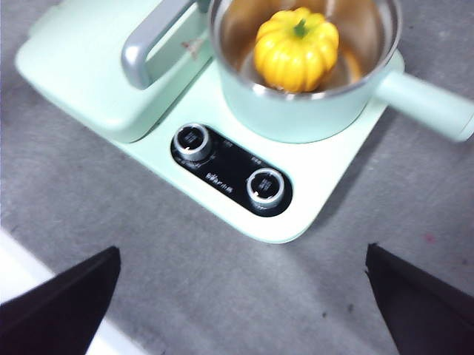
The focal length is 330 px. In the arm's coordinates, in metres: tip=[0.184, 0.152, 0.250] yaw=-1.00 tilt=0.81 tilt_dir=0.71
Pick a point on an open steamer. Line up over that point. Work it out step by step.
Open steamer: at (311, 103)
Where the gripper would land: (273, 302)
Error right in the picture ≈ 0.039 m
Error up in the picture ≈ 0.135 m
Picture right, in the arm's axes = (cos(yaw), sin(yaw)) = (cos(-1.00), sin(-1.00)) = (0.540, -0.841)
Picture up, in the arm's axes = (-sin(yaw), cos(yaw)) = (0.841, 0.540)
Move = error right × picture right + error up × picture up = 0.039 × (0.540, -0.841) + 0.135 × (0.841, 0.540) = (0.135, 0.040) m
Target = tip + move = (0.184, 0.152) + (0.135, 0.040) = (0.319, 0.192) m
Distance to move = √(0.135² + 0.040²) = 0.141 m
Lined up already (within 0.02 m)? 0.141 ≥ 0.02, so no
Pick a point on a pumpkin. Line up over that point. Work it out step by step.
Pumpkin: at (296, 49)
Where the gripper would land: (273, 302)
Error right in the picture ≈ 0.032 m
Error up in the picture ≈ 0.207 m
Picture right, in the arm's axes = (cos(yaw), sin(yaw)) = (cos(-1.00), sin(-1.00)) = (0.540, -0.841)
Picture up, in the arm's axes = (-sin(yaw), cos(yaw)) = (0.841, 0.540)
Move = error right × picture right + error up × picture up = 0.032 × (0.540, -0.841) + 0.207 × (0.841, 0.540) = (0.191, 0.085) m
Target = tip + move = (0.184, 0.152) + (0.191, 0.085) = (0.375, 0.237) m
Distance to move = √(0.191² + 0.085²) = 0.209 m
Lined up already (within 0.02 m)? 0.209 ≥ 0.02, so no
